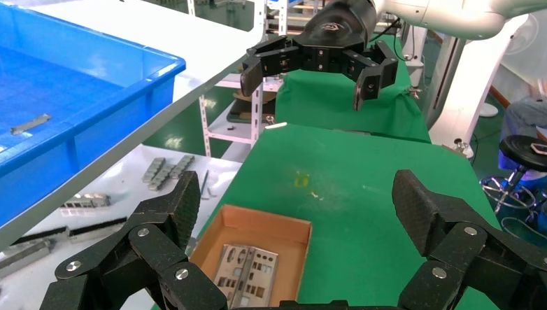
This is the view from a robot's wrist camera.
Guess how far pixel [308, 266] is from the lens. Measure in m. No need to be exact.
Depth: 0.54 meters.
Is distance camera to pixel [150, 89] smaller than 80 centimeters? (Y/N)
Y
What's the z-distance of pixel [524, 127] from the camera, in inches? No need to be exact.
68 inches.
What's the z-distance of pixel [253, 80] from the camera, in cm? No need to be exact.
Around 30 centimeters.
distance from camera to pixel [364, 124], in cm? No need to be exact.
140 centimeters.
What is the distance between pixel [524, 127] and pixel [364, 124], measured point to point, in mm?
I get 1081 millimeters.
